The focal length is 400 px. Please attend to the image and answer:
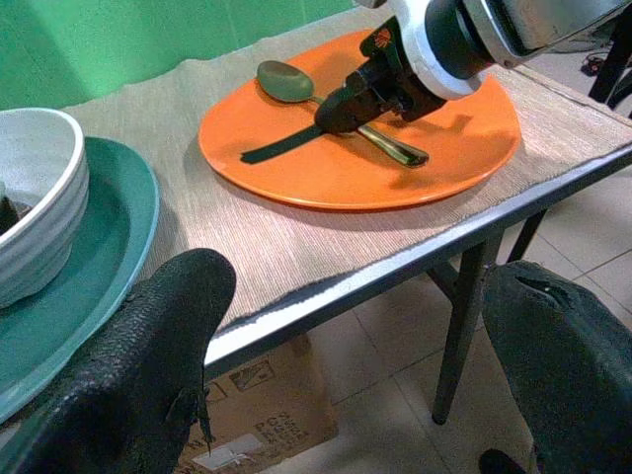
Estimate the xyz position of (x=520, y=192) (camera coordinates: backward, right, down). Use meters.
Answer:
(-0.232, 0.117, -0.027)

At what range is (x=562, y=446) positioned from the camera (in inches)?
2.74

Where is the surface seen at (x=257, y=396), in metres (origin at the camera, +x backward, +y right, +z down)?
(-0.504, -0.077, 0.198)

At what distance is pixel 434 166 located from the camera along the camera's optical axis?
0.809ft

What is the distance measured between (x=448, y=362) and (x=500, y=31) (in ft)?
1.713

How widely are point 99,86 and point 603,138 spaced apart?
0.424 metres

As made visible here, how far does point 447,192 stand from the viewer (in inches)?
8.71

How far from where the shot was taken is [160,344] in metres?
0.065

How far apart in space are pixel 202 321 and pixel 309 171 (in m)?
0.189

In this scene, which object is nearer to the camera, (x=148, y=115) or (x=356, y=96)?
(x=356, y=96)

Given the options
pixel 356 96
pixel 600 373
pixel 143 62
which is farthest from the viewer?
pixel 143 62

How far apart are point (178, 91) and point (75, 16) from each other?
3.95 inches

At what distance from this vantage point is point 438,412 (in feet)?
2.462

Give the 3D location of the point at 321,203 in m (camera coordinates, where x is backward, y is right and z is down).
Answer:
(-0.230, 0.001, -0.019)

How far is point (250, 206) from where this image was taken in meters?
0.253

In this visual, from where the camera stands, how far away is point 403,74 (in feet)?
0.698

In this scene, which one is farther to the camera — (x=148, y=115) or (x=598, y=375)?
(x=148, y=115)

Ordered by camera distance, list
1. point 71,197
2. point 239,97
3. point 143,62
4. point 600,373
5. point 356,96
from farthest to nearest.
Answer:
point 143,62, point 239,97, point 356,96, point 71,197, point 600,373

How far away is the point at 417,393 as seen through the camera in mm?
799

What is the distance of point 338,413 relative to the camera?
799 mm

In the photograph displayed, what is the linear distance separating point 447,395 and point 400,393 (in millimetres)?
131

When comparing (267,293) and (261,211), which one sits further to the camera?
(261,211)

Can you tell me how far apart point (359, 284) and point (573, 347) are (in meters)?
0.145
